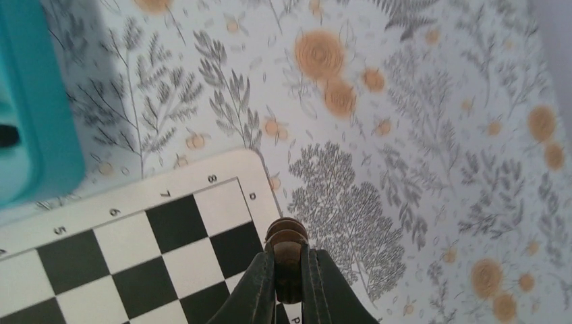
camera-to-spot at pixel <382, 254> minus camera-to-spot at pixel <328, 274> (millimetres)?

~194 millimetres.

ok so the spot at pixel <233, 129> and the spot at pixel <401, 281>, which one is further away from the camera in this shot

The spot at pixel <401, 281>.

How far is the spot at pixel <101, 78> to the board at <175, 223> (millimetres)?

~121 millimetres.

Work out how far the spot at pixel <101, 78> is from the camera's viewpoint. (in millimetres)

~213 millimetres.

